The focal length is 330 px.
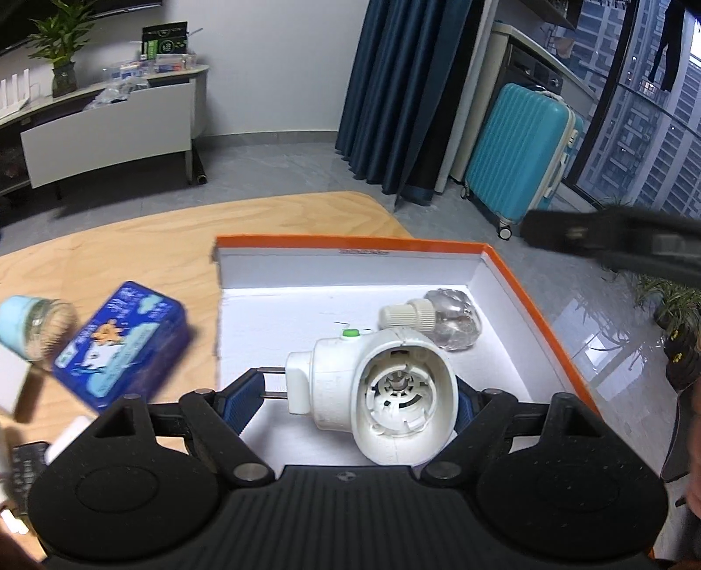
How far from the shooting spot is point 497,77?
3.642 ft

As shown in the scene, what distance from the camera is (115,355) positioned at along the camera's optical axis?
14.8cm

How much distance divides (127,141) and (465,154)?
1417mm

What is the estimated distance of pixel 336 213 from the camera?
352 millimetres

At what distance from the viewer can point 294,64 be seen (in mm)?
1175

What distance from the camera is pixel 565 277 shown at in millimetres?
1143

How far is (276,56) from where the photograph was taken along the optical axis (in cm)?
111.2

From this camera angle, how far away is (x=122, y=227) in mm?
272

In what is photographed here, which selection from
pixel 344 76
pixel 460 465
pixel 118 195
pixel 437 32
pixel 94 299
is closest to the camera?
pixel 460 465

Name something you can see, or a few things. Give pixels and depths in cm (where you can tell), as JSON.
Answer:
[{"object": "pale blue lid", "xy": [15, 320]}, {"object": "blue printed tin", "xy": [127, 346], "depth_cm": 15.4}, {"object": "wooden table", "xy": [131, 254], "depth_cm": 24.9}, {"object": "white ribbed cap", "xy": [409, 316], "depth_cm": 21.8}]

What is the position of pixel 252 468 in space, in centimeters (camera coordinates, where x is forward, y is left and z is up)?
(6.2, 2.1, -3.6)

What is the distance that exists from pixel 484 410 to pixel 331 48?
1608 mm

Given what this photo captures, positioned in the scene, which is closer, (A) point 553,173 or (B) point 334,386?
(B) point 334,386

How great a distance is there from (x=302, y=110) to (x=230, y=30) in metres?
0.550

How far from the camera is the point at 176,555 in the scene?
1.37 inches

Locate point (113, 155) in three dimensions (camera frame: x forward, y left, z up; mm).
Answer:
(739, 724, 449)

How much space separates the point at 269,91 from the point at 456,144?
864mm

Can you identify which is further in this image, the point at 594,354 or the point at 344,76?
the point at 344,76
